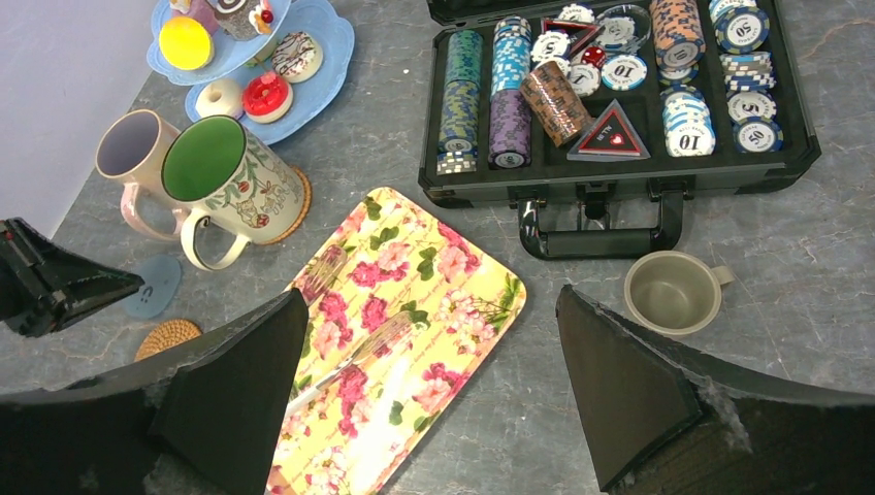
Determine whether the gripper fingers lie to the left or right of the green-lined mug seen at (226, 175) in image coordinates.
Right.

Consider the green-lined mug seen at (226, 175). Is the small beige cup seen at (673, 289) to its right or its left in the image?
Right.

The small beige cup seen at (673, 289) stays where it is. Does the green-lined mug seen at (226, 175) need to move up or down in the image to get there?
Down.

